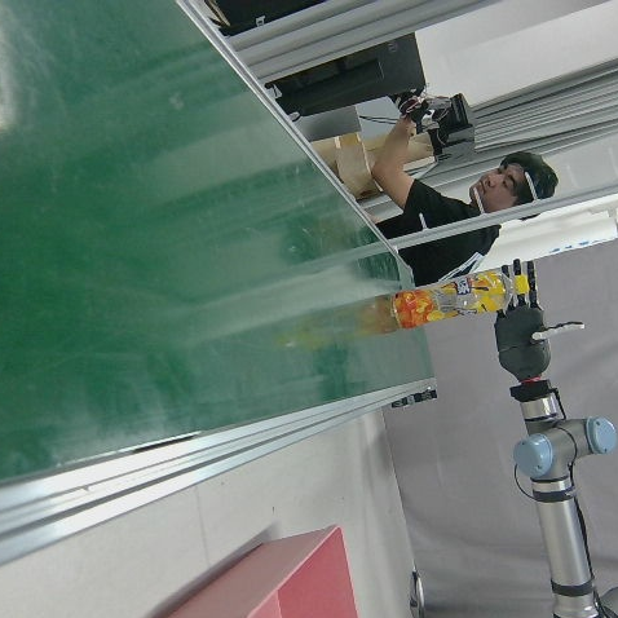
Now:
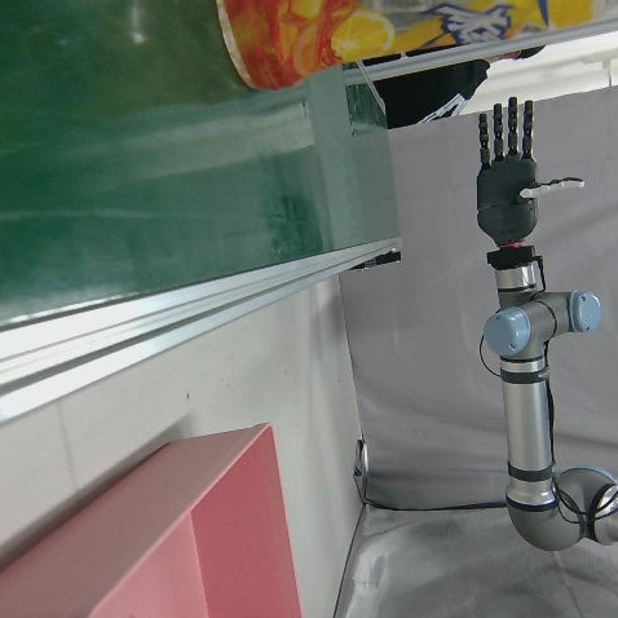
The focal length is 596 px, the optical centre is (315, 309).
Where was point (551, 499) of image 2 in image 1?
[595, 614]
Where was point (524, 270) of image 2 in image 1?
[544, 401]
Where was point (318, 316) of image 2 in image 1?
[368, 450]
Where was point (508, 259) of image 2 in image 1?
[529, 392]
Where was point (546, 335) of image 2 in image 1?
[569, 457]
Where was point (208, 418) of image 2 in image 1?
[288, 528]
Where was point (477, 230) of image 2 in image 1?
[500, 369]
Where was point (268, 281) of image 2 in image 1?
[346, 407]
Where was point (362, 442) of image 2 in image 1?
[416, 575]
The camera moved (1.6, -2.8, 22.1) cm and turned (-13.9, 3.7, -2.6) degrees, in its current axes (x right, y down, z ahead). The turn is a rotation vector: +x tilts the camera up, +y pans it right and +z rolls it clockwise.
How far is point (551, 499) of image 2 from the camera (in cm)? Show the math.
In image 1: (595, 614)
Lens distortion: small
Corrected for the turn = (595, 614) rotated by (13.9, -3.7, 2.6) degrees = (518, 453)
Parallax in y = 453 - 499 = -46 px
Pixels from centre = 453 - 309 = 144 px
Depth = (focal length · move down - pixels from centre · move ahead) / parallax = (596 · (-2.8) - 144 · 22.1) / (-46) = (-1668.8 - 3182.4) / (-46) = -4851.2 / (-46) = 105.5 cm
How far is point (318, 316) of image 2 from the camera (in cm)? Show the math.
In image 1: (368, 450)
Lens distortion: small
Corrected for the turn = (368, 450) rotated by (13.9, -3.7, 2.6) degrees = (325, 304)
Parallax in y = 304 - 316 = -12 px
Pixels from centre = 304 - 309 = -5 px
Depth = (focal length · move down - pixels from centre · move ahead) / parallax = (596 · (-2.8) - (-5) · 22.1) / (-12) = (-1668.8 - (-110.5)) / (-12) = -1558.3 / (-12) = 129.9 cm
